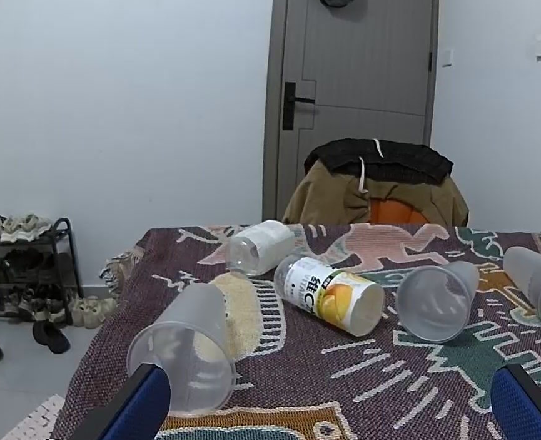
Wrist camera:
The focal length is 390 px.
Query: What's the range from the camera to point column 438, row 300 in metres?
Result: 0.39m.
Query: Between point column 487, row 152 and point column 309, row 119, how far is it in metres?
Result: 0.87m.
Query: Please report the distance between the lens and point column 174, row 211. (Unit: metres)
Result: 1.92m.
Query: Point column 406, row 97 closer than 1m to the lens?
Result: No.
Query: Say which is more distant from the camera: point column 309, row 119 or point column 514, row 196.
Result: Point column 309, row 119.
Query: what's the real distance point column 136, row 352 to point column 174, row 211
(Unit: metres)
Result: 1.69m.
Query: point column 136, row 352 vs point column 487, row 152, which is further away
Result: Point column 487, row 152.
